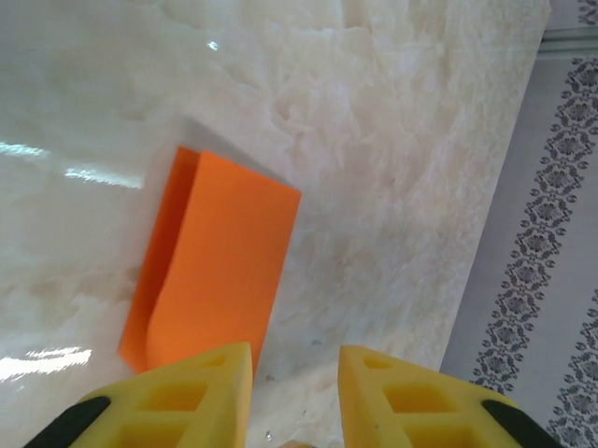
<question>Measure how far the thin bright orange paper sheet near 204,296 is from the gripper's fingertips. Answer in a sentence.</question>
<answer>The distance separating the thin bright orange paper sheet near 204,296 from the fingertips is 111 mm.</answer>
